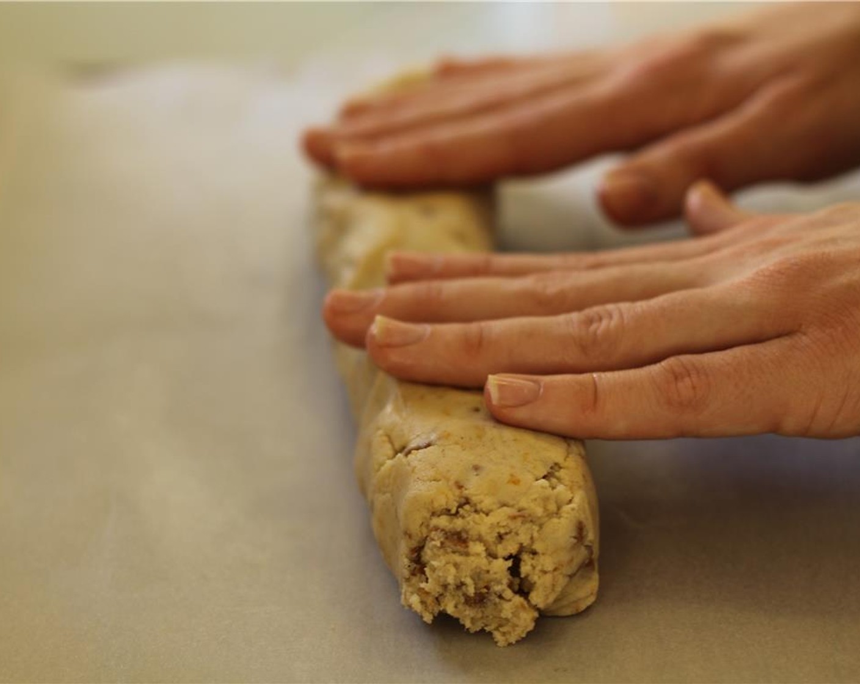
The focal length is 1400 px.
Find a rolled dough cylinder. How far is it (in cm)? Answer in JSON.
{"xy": [453, 454], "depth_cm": 26.7}
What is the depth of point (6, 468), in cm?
32.5
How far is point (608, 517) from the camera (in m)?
0.296
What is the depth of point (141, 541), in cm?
30.2
